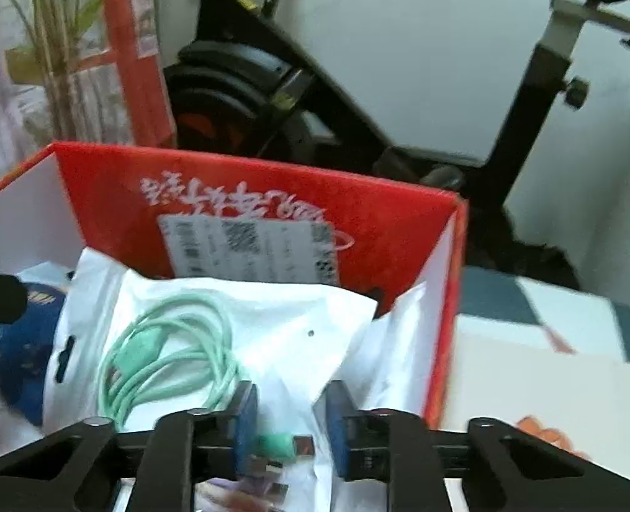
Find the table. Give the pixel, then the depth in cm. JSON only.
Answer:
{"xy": [622, 438], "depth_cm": 25.7}

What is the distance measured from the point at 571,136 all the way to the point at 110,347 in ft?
3.440

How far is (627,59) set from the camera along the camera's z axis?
30.29 inches

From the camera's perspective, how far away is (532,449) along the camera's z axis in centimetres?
7.5

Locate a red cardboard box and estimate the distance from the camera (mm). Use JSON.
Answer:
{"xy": [392, 227], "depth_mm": 270}

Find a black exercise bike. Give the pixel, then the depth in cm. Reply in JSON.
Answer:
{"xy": [326, 94], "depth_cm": 81.0}

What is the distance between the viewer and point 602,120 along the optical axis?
871 mm

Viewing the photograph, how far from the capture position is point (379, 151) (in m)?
0.825

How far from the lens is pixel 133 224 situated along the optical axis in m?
0.337

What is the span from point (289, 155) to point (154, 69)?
303 millimetres

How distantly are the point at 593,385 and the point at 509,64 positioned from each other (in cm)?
80.9

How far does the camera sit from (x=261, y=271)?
319 millimetres

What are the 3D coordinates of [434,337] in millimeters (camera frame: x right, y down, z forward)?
(48, 32, 180)

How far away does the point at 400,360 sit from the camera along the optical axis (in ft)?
0.680

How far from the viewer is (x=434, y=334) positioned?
18.2 cm

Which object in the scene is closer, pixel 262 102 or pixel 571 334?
pixel 571 334

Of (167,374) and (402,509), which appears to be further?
(167,374)

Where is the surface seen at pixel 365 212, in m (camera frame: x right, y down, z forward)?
(0.029, -0.025, 0.270)

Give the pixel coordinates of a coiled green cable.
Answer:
[169, 339]

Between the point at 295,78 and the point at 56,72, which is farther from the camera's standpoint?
the point at 295,78

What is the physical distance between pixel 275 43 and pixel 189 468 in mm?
828
